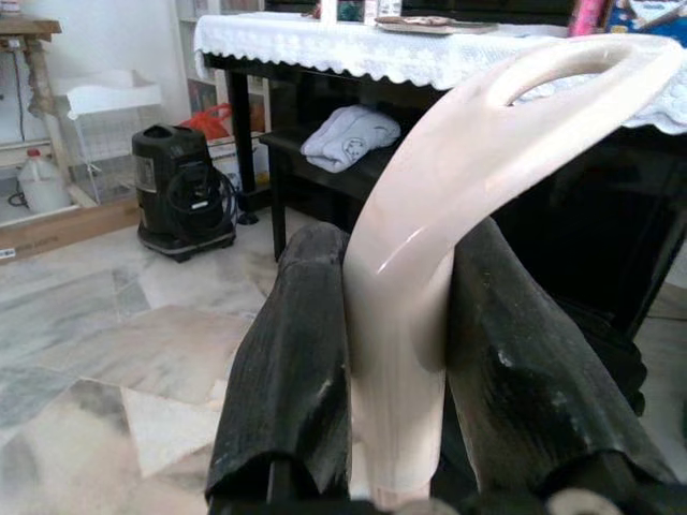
> Point <393, 254> — depth, in inches?
2.5 inches.
> Identify the one closer to the camera: point <389, 470> or point <628, 479>.
Point <628, 479>.
> From where this photo was taken, how far away is the dustpan at <429, 247>, in inches?
2.4 inches.
> How much greater is the camera distance to point <353, 114> than to point <422, 314>, in inches?
40.5 inches.
> Any idea how far point <628, 479> is from the dustpan at <429, 247>, in inches?
1.8 inches.
